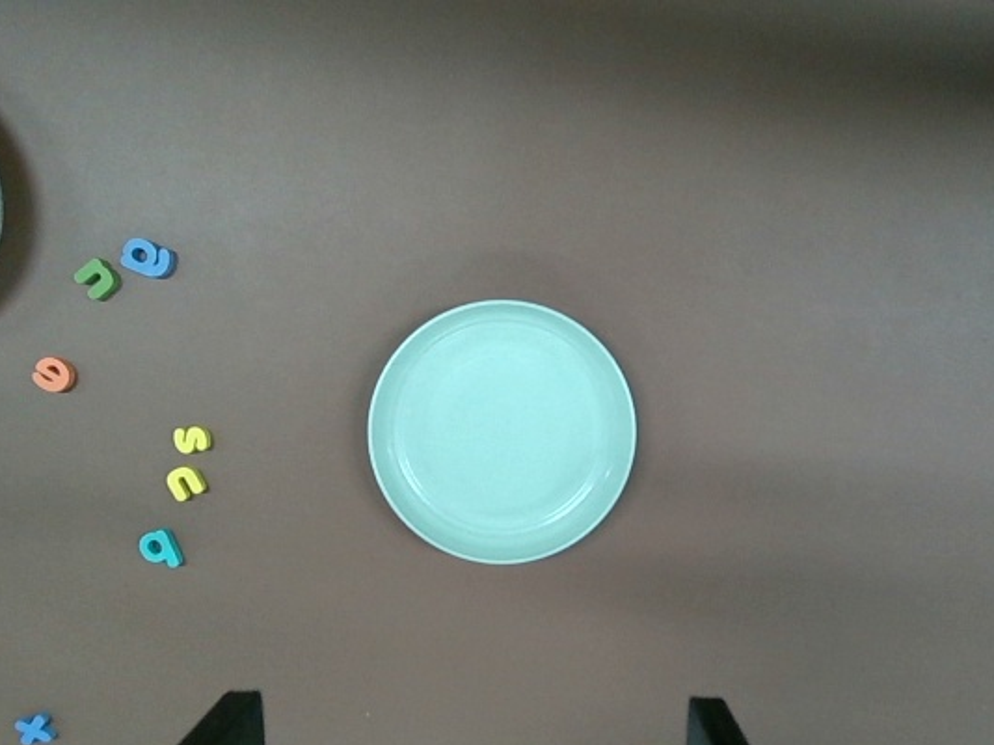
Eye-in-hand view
How big is the gap between the gripper tips and the green plate at (501,419)? No need to be exact. Use a full sentence.
The Euclidean distance from the gripper fingertips to the green plate at (501,419) is 399 millimetres.
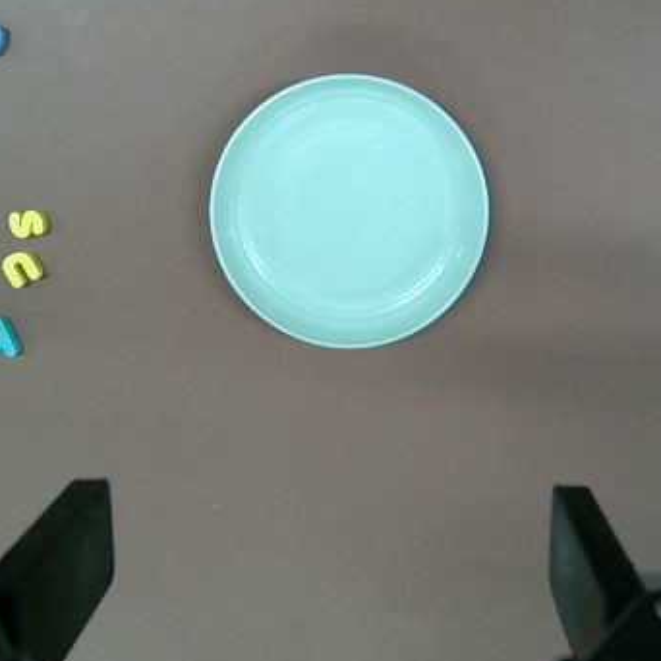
How big is the gap between the gripper tips and the green plate at (350,201)? No need to be exact. Use a full sentence.
The Euclidean distance from the gripper fingertips to the green plate at (350,201) is 398 millimetres.
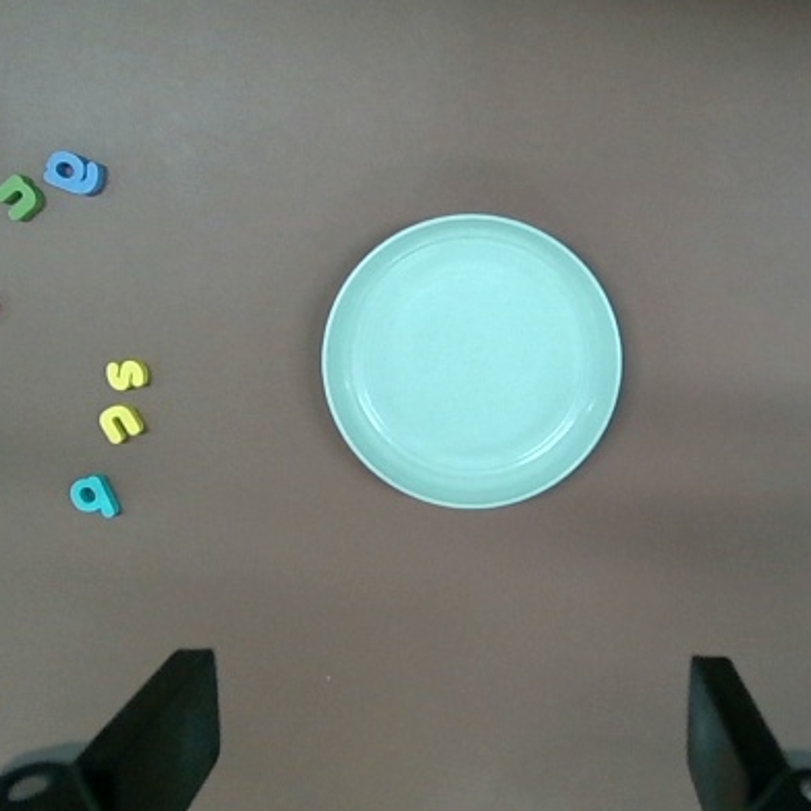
How big is the gap between the gripper tips and the green plate at (473,355)? No need to be exact. Use a full sentence.
The Euclidean distance from the gripper fingertips to the green plate at (473,355) is 398 millimetres.
